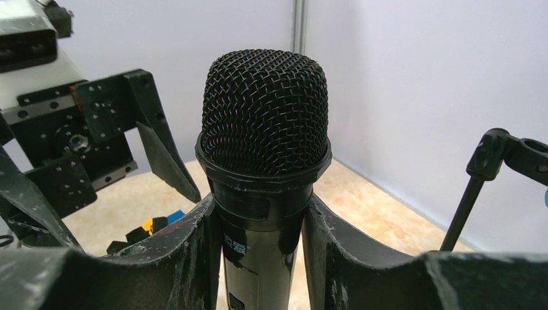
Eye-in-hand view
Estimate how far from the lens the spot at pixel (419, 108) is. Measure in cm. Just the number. 58.3
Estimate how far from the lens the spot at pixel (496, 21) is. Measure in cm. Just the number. 44.0
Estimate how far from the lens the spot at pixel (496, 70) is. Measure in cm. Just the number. 45.7
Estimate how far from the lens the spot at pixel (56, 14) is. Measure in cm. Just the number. 18.9
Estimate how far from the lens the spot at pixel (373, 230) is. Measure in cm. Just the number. 55.6
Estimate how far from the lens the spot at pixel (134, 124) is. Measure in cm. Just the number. 26.0
